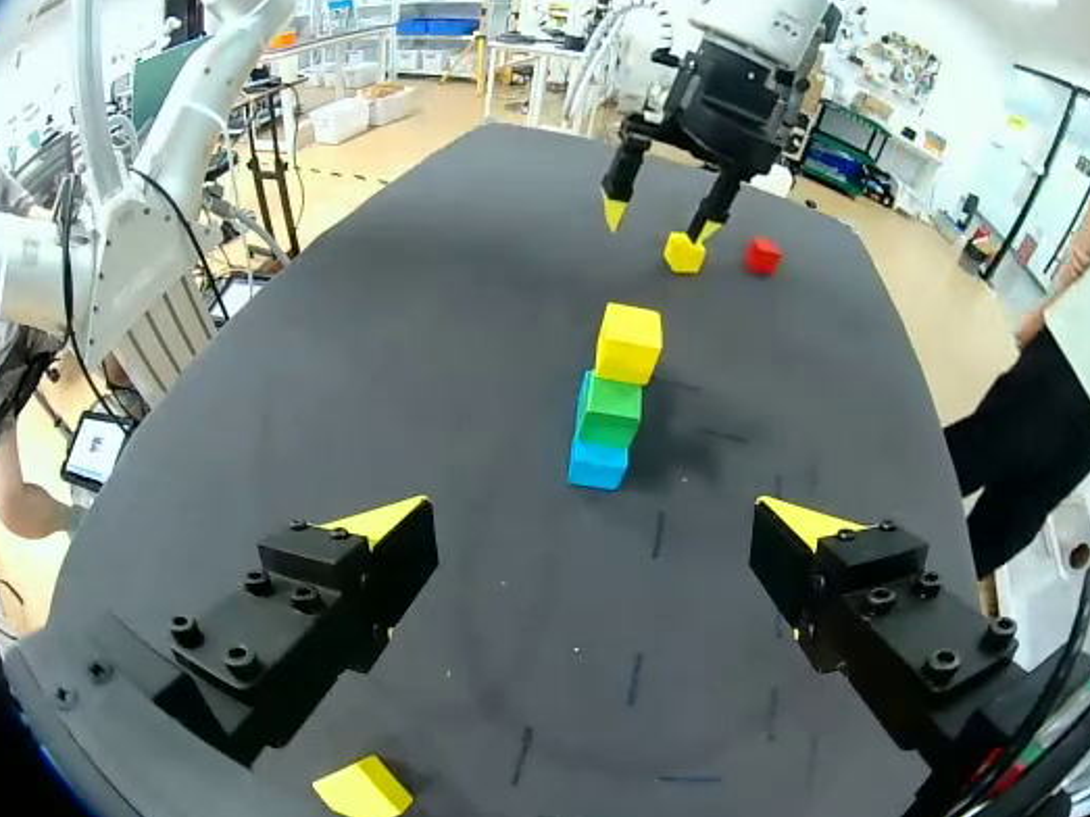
To grasp the yellow cube near column 630, row 332, the gripper must open about 3.2 centimeters.
Along the camera's viewing axis, the yellow cube near column 630, row 332 is 23.0 centimeters out.
The blue cube near column 599, row 467 appears at a camera distance of 24.5 centimeters.
